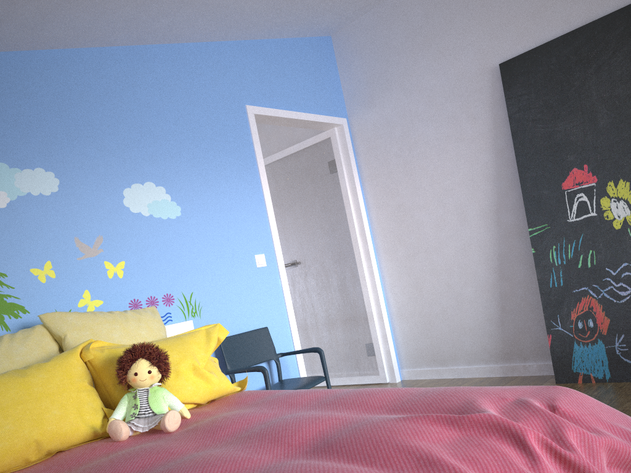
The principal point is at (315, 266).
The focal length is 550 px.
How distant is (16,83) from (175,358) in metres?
1.58

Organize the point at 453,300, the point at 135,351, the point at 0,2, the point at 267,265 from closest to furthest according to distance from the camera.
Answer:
the point at 135,351 → the point at 0,2 → the point at 267,265 → the point at 453,300

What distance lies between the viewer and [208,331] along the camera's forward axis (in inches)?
95.9

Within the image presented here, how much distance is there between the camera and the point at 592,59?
3.09 meters

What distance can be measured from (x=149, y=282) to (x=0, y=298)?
2.37 ft

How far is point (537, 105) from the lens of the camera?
3.31m

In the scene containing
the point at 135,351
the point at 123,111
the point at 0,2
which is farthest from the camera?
the point at 123,111

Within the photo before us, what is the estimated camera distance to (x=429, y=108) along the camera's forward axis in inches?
153

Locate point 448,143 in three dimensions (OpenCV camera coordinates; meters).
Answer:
(0.93, -0.86, 3.81)

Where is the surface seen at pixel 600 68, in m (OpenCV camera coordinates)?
(1.60, -1.11, 3.06)

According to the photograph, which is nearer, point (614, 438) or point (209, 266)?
point (614, 438)

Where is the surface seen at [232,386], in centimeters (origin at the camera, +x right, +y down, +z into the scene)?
(-35, 51, 231)

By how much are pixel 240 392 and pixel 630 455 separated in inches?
60.4

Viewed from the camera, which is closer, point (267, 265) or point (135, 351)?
point (135, 351)

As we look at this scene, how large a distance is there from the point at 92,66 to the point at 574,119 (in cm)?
270

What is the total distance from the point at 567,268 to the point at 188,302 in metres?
2.21

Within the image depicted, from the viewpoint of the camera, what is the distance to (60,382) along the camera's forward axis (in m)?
1.89

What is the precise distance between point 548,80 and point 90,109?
8.58 ft

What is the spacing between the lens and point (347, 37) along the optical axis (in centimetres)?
431

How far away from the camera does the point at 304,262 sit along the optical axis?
15.5 feet

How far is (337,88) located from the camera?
437 centimetres

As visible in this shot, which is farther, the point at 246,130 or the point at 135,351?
the point at 246,130

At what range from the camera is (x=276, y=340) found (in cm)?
347
